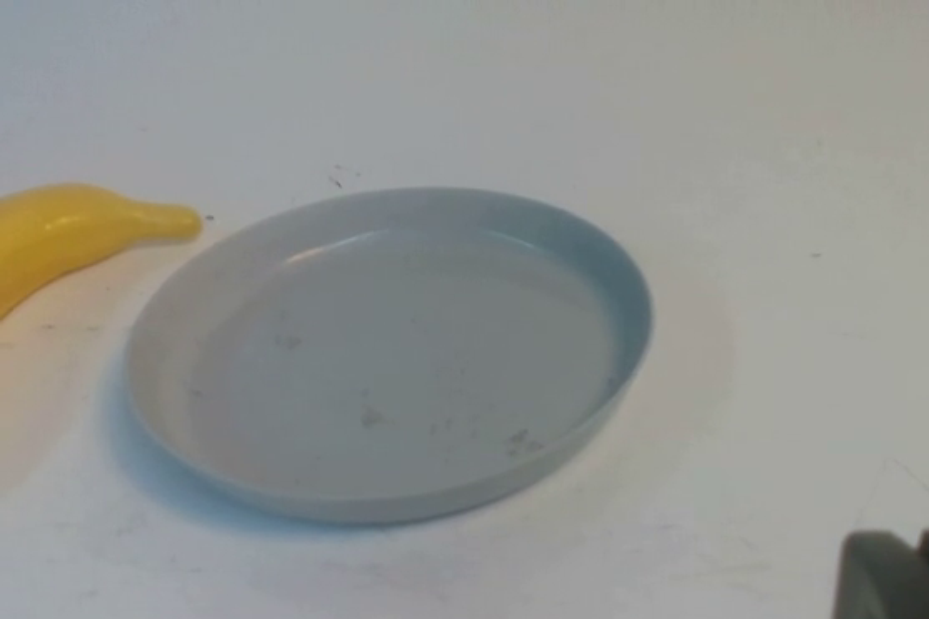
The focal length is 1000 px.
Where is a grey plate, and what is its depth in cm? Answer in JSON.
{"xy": [379, 357], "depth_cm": 36.3}
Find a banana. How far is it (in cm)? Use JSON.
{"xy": [60, 229], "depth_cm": 40.0}
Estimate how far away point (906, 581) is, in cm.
10.1
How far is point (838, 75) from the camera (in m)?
0.54
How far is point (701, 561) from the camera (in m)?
0.29
